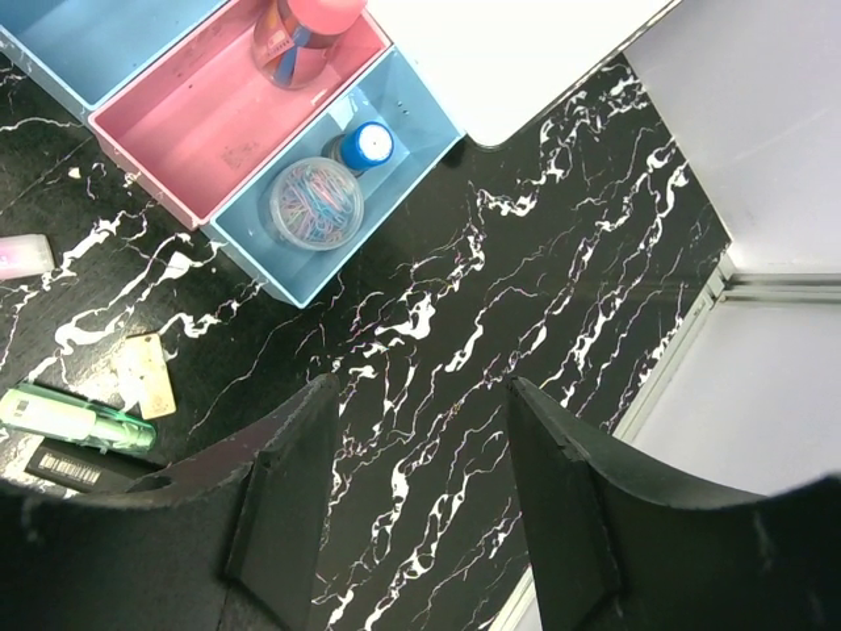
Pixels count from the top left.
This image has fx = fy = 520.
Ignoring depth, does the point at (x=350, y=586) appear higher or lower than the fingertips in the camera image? Lower
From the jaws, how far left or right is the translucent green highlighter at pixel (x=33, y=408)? Left by 0.232m
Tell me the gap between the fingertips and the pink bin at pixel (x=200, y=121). 0.289m
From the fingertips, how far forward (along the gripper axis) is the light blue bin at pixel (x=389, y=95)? 0.282m
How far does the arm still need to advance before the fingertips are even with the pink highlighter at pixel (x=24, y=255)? 0.140m
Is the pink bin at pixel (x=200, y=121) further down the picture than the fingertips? No
